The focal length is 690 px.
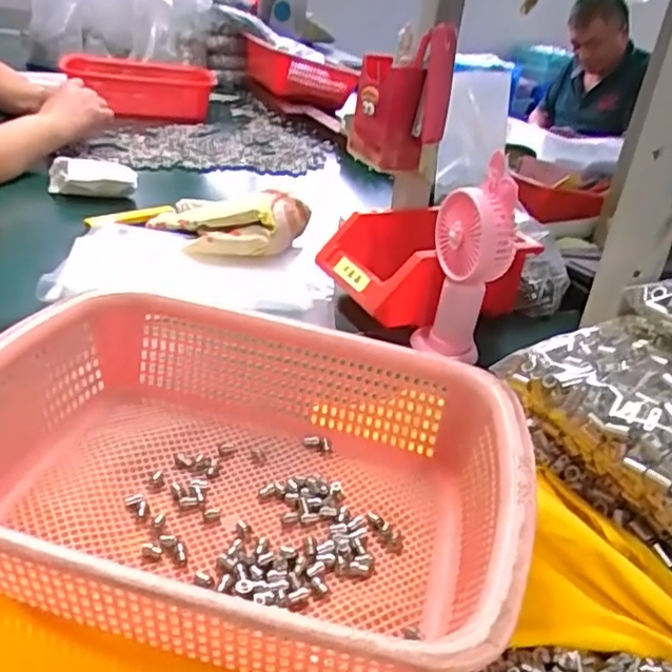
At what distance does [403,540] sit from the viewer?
390mm

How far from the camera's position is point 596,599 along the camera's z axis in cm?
37.0

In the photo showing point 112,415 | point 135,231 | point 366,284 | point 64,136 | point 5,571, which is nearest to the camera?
point 5,571

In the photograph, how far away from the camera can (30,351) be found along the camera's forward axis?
0.396m

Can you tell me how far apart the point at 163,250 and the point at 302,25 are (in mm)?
1849

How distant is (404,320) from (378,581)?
30.3 centimetres

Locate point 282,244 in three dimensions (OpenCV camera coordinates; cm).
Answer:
(-5.5, -9.4, 71.0)

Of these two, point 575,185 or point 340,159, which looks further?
point 340,159

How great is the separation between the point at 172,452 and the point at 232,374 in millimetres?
66

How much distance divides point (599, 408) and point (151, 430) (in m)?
0.277

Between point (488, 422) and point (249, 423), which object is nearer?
point (488, 422)

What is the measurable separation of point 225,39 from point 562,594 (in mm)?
1550

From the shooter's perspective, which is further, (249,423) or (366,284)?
(366,284)

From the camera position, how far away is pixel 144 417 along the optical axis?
45.3cm

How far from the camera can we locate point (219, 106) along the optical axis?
5.232 ft

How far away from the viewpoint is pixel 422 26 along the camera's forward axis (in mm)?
627

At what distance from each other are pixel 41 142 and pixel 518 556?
0.879m

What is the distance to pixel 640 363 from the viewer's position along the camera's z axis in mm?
426

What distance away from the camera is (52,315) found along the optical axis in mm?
420

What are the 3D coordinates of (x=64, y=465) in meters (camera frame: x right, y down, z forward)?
(-0.161, 0.077, 0.408)

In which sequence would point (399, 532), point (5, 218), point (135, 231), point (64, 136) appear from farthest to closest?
1. point (64, 136)
2. point (5, 218)
3. point (135, 231)
4. point (399, 532)

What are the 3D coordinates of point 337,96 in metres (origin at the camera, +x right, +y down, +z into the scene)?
(0.004, -0.541, 1.550)

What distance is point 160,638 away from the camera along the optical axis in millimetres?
304
